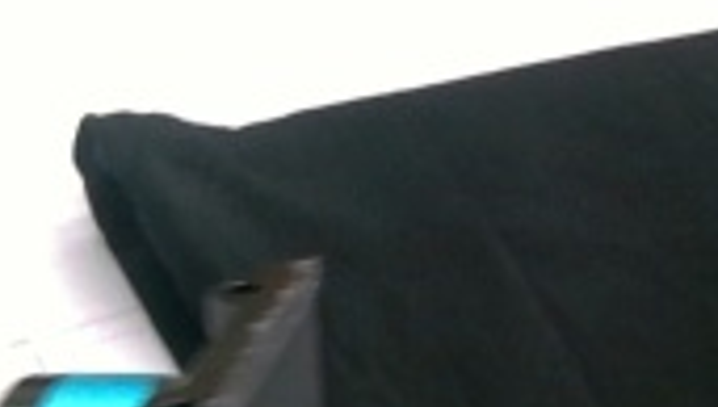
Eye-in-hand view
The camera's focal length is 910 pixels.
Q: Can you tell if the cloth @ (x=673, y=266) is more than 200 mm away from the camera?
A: yes
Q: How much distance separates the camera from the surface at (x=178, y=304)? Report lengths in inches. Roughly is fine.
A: 8
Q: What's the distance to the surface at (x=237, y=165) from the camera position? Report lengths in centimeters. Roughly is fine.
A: 25
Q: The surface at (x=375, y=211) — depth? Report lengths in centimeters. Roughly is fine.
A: 25
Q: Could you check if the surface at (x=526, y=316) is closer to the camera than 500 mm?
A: yes
